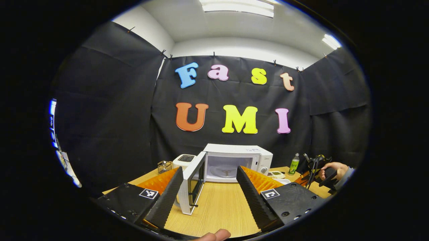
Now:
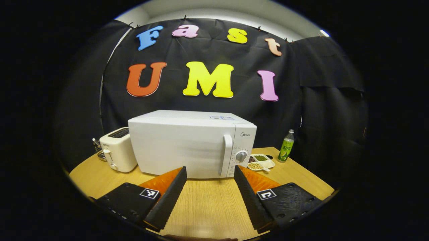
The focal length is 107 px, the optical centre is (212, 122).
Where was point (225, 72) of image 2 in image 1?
[251, 113]
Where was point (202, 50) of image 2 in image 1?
[233, 94]
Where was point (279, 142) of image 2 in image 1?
[290, 162]
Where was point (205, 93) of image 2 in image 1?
[238, 131]
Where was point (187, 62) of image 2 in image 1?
[223, 105]
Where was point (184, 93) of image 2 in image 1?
[223, 130]
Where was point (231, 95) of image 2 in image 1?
[256, 132]
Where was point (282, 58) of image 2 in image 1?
[294, 91]
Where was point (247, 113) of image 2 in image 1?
[267, 143]
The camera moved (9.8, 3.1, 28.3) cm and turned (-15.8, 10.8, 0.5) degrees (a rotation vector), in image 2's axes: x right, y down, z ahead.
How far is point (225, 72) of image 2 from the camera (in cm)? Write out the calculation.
In image 1: (251, 113)
Lens distortion: too large to triangulate
Depth ≈ 66.8 cm
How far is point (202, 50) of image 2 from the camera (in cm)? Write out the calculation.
In image 1: (233, 94)
Lens distortion: too large to triangulate
Depth ≈ 61.2 cm
